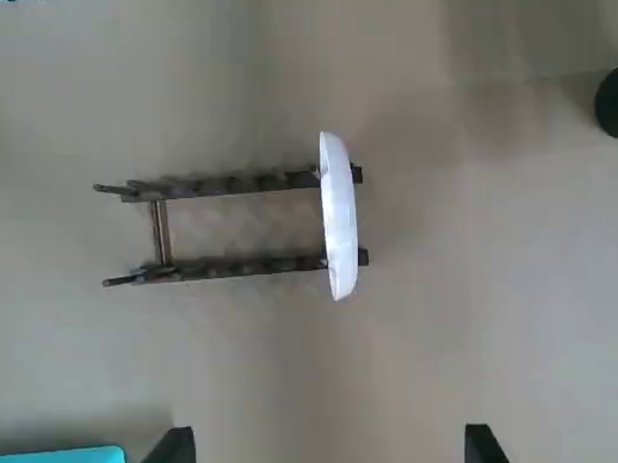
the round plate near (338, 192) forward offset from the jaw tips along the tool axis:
0.29 m
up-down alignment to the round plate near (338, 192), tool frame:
0.09 m up
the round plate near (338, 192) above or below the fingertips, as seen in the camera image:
above
